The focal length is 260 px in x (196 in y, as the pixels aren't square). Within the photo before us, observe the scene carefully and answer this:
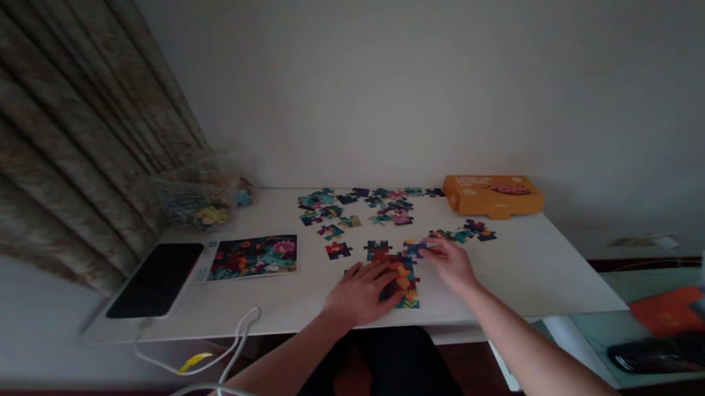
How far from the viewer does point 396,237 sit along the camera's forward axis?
0.558 m

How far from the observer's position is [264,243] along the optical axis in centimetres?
55.2

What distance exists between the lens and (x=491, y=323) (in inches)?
12.64

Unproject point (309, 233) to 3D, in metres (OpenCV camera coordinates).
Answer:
(-0.092, 0.107, 0.575)

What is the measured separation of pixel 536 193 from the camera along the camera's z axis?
615 millimetres

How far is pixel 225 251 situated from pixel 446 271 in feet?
1.428

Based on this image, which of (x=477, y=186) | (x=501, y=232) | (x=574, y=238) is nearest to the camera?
(x=501, y=232)

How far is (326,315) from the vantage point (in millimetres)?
373

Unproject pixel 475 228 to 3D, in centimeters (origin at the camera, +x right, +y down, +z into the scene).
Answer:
(29.5, 9.8, 57.5)

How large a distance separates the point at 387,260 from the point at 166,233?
1.539 feet

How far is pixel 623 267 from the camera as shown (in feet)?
3.231

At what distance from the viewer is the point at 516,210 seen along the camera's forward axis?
0.610 m

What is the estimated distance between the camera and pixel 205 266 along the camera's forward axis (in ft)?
1.663

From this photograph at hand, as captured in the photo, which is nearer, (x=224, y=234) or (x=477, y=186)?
(x=224, y=234)

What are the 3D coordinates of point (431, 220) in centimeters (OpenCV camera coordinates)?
(19.5, 7.6, 60.3)

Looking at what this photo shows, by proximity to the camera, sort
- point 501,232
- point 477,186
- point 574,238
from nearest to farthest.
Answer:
point 501,232
point 477,186
point 574,238

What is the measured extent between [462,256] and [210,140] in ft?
2.271

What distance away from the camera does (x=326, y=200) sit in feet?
2.206

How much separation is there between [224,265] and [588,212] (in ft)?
4.682

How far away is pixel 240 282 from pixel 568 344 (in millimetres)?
824

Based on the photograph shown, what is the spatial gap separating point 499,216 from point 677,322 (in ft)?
1.892

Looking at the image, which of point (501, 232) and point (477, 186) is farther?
point (477, 186)
